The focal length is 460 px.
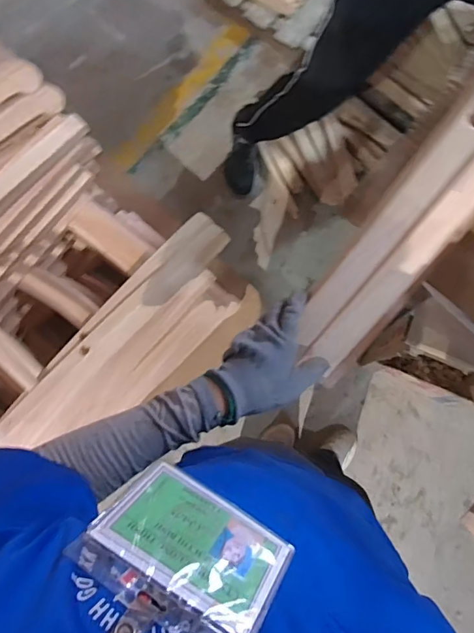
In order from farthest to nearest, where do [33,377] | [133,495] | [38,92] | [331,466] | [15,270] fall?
[331,466] → [15,270] → [38,92] → [33,377] → [133,495]

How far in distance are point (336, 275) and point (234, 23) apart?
5.323ft

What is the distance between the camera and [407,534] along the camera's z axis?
1285 mm

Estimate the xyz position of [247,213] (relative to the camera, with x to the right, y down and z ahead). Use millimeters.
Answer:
(39, -348, 1558)

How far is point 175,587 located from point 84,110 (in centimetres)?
165.2

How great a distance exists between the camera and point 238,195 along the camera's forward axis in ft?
5.091

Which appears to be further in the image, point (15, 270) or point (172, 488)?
point (15, 270)

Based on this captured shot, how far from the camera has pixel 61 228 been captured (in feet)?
3.567

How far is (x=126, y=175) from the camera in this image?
1557 mm

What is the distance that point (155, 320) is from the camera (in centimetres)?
85.0

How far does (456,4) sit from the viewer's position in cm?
128.7

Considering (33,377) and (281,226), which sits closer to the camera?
(33,377)

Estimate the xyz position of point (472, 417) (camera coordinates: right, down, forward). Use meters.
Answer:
(0.687, 0.293, 1.292)

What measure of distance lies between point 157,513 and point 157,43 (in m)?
1.842

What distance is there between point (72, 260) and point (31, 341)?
27.3cm

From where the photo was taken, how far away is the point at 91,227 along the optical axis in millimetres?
1115

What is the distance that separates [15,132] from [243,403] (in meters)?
0.791

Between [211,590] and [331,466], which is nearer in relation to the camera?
[211,590]

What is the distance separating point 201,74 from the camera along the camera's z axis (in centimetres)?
167.4

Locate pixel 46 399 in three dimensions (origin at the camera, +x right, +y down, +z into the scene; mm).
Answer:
(-290, 127, 718)

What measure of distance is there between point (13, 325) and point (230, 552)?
1.072 metres

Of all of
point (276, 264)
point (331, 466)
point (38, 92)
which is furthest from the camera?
point (276, 264)

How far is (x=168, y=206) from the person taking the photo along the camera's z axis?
1519 millimetres
